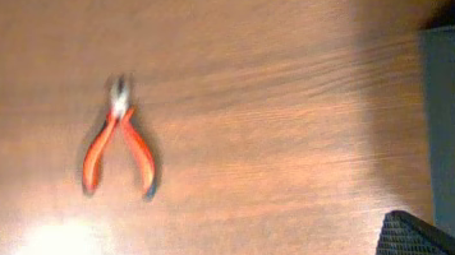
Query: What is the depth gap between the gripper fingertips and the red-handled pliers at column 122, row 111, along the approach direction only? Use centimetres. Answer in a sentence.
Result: Counting only the direction the gripper points, the red-handled pliers at column 122, row 111 is ahead of the jaw tips by 25.3 cm.
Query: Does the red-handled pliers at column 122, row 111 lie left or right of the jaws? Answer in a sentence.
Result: To center on the red-handled pliers at column 122, row 111, the arm must translate left.
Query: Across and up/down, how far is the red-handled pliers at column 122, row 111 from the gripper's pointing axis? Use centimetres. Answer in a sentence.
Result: In the gripper's own frame, pointing the fingers straight at the red-handled pliers at column 122, row 111 calls for a shift of 5.8 cm to the left and 10.9 cm down.
